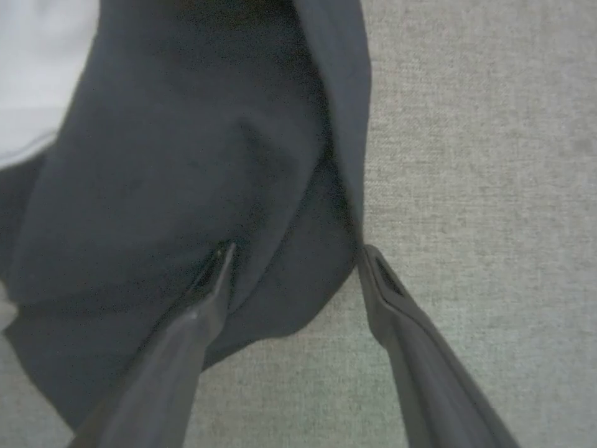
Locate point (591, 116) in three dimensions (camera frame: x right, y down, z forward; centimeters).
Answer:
(12.4, -4.6, 12.9)

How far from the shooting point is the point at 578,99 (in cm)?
12.9

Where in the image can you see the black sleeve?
(185, 162)

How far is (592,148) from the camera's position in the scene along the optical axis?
0.128 m

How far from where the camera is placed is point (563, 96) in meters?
0.129

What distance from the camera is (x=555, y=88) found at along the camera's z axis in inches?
5.05

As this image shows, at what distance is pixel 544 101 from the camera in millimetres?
128

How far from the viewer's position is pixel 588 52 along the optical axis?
0.128 m

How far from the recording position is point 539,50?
0.127 metres

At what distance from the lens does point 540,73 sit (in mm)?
128

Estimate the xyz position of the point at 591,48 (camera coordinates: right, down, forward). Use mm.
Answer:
(125, -75, 128)
